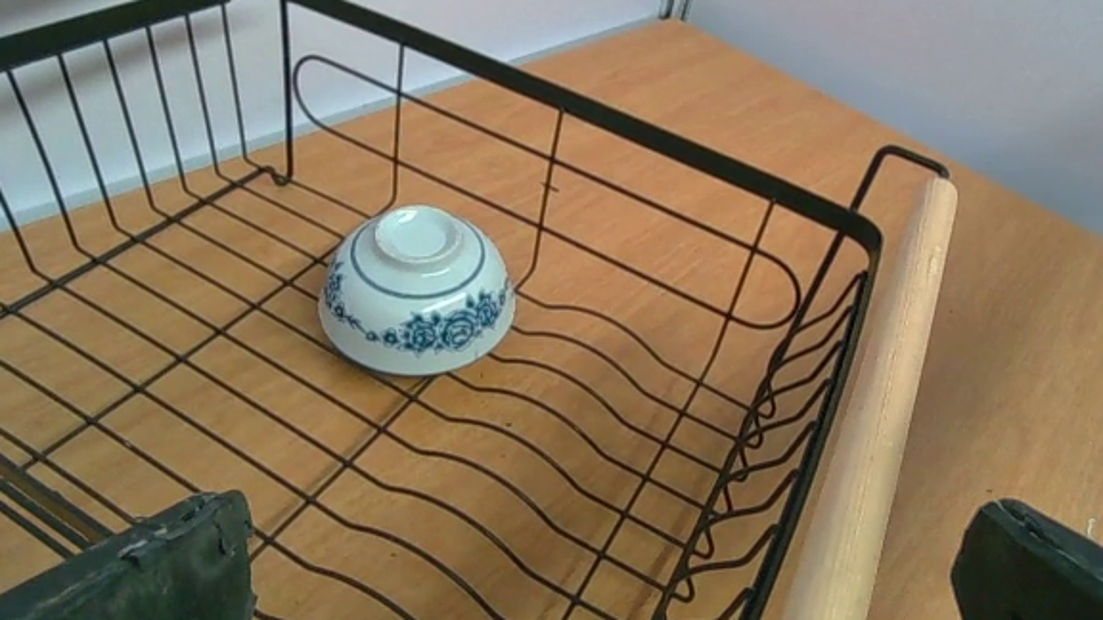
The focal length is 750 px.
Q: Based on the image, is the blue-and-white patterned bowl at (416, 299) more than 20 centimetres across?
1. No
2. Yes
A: 1
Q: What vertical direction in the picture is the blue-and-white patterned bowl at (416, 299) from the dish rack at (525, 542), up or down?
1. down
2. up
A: 2
